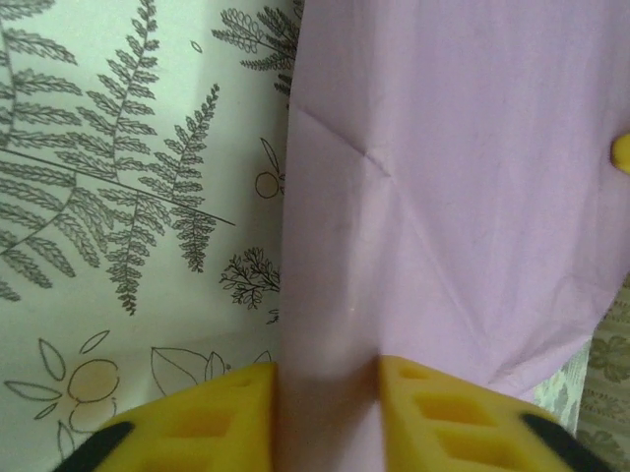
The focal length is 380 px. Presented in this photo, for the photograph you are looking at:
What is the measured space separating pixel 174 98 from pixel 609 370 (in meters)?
0.711

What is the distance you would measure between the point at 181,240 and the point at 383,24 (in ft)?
0.250

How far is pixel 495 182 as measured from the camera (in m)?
0.180

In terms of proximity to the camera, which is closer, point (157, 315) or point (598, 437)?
point (157, 315)

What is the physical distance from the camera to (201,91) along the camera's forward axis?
98mm

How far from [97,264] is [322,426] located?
6.4cm

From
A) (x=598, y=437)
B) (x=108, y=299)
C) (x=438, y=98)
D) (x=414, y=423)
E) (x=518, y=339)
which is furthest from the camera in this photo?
(x=598, y=437)

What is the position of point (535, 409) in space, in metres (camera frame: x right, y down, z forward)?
(0.037, 0.030, 0.065)

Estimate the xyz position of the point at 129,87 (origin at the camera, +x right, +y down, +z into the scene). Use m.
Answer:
(-0.043, -0.034, 0.086)

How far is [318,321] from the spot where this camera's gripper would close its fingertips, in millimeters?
15

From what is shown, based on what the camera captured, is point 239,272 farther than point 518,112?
No

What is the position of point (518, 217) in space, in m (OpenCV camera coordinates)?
(0.104, -0.010, 0.199)

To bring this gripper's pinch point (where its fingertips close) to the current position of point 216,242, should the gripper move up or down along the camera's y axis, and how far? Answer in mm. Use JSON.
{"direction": "up", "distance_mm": 33}

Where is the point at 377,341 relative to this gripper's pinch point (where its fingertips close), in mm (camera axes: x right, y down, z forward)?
(14, -6, 8)

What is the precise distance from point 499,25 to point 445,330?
0.440ft

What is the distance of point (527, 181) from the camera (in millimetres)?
200

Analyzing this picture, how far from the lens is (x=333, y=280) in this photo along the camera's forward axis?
0.295 feet

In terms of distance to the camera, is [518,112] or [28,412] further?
[518,112]

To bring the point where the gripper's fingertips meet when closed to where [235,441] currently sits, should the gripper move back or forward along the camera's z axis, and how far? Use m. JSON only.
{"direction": "back", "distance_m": 0.035}

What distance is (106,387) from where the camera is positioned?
8.9cm

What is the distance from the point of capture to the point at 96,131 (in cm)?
8.2

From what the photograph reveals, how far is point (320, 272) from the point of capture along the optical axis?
0.297 feet

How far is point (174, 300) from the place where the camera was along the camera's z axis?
0.099 metres

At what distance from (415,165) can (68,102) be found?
0.107 meters

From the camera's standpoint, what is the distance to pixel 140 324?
3.66 inches

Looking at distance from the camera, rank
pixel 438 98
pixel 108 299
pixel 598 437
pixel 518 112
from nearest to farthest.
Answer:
pixel 108 299
pixel 438 98
pixel 518 112
pixel 598 437

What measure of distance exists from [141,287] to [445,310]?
0.123 meters
